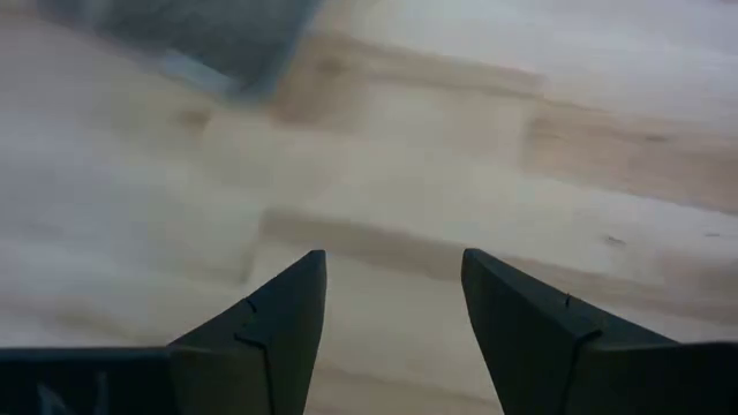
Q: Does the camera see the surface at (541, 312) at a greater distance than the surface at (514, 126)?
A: Nope
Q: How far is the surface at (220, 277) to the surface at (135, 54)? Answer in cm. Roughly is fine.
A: The surface at (220, 277) and the surface at (135, 54) sit about 14 centimetres from each other.
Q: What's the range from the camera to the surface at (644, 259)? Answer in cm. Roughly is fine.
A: The estimated depth of the surface at (644, 259) from the camera is 20 centimetres.
